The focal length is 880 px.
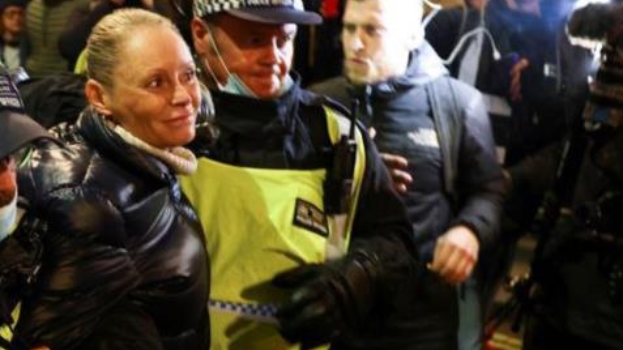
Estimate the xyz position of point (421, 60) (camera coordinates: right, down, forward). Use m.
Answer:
(0.40, -0.42, 3.37)

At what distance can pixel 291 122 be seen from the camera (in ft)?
8.77

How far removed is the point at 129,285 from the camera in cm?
197

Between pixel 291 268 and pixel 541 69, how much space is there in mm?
2431

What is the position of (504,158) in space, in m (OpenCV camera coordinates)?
(0.99, -0.08, 4.70)

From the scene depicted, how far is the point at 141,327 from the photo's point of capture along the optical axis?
1987 mm

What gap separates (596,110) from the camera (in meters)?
3.13

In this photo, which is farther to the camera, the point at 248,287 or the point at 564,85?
the point at 564,85

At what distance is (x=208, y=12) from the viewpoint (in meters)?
2.70

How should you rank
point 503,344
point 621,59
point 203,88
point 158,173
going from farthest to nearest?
point 503,344
point 621,59
point 203,88
point 158,173

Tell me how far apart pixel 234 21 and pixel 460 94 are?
1068 mm

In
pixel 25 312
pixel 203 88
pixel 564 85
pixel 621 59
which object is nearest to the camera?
pixel 25 312

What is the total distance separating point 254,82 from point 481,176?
3.67 feet

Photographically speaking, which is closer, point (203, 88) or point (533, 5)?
point (203, 88)

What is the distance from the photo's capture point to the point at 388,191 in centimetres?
288

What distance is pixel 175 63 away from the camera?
7.51ft

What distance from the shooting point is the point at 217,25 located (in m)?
2.72

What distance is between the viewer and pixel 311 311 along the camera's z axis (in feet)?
7.89

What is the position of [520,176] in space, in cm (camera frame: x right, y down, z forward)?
(85, 1, 376)

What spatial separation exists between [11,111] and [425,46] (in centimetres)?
201

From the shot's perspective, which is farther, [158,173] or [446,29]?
[446,29]

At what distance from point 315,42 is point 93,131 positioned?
7.02m

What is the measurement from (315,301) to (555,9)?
2.78 m
